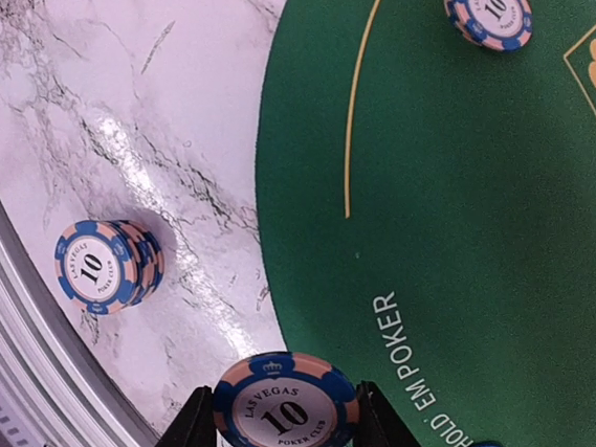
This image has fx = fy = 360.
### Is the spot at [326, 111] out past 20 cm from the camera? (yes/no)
no

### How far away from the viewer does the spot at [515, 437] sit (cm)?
16.8 cm

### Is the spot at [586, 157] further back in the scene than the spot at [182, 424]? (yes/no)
yes

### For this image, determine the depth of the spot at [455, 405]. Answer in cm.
16.3 cm

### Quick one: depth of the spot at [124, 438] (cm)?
17.2 cm

